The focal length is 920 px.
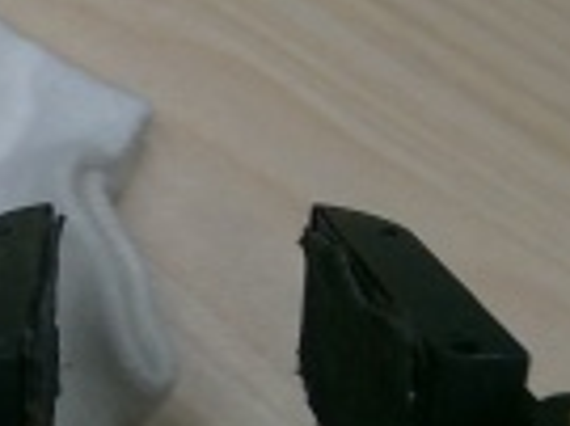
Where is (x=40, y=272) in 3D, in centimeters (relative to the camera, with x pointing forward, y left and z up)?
(8.1, 2.2, -0.5)

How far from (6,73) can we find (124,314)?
1.81 inches

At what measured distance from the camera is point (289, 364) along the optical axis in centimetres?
13.9

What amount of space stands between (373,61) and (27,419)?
114 millimetres

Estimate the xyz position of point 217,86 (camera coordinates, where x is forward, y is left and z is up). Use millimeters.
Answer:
(157, 12, 22)

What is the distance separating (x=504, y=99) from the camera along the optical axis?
0.570 feet

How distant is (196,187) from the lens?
0.15 metres

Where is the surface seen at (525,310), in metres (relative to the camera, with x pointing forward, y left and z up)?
(0.155, -0.037, -0.015)

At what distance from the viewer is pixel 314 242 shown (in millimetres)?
97

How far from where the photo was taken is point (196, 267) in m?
0.14

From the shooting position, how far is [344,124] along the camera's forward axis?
0.529 feet

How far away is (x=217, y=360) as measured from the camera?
13.6cm

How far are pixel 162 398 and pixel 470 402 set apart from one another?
0.214ft

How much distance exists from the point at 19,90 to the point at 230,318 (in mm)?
50

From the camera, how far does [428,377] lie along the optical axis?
0.245 feet

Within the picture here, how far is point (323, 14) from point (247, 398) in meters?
0.07

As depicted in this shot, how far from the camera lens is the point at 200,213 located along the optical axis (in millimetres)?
145
